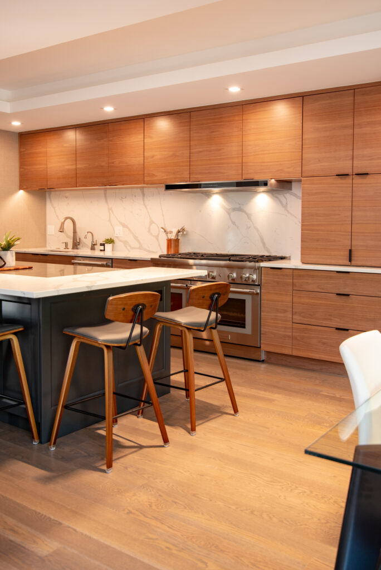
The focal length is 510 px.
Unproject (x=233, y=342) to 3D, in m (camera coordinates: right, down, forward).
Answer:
(0.39, 0.52, 4.62)

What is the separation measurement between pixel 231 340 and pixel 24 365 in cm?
220

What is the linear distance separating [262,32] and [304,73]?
0.42 m

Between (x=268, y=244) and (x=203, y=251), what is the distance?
29.9 inches

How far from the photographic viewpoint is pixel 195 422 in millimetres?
2994

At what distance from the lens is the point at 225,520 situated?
2.10 metres

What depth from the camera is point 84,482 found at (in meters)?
2.38

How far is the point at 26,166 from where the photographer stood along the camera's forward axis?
21.0ft

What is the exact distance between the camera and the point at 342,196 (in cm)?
412

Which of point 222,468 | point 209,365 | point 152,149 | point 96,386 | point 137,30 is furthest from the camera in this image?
point 152,149

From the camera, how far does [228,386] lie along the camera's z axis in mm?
3219

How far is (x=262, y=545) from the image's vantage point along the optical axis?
76.2 inches

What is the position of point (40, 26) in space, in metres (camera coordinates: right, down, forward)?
(-0.87, -1.51, 2.97)

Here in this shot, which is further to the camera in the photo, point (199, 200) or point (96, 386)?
point (199, 200)

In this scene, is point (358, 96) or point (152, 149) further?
point (152, 149)

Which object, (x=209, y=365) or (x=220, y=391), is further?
(x=209, y=365)

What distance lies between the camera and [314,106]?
419cm

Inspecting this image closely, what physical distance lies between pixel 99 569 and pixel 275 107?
379cm

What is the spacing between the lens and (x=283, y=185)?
15.3 ft

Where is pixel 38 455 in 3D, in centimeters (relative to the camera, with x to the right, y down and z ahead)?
(-79, 89, 266)

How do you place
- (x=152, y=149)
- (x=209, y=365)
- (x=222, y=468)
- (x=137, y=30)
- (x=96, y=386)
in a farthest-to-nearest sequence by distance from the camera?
1. (x=152, y=149)
2. (x=209, y=365)
3. (x=137, y=30)
4. (x=96, y=386)
5. (x=222, y=468)

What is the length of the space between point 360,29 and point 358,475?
305 centimetres

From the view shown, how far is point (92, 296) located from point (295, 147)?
7.58 feet
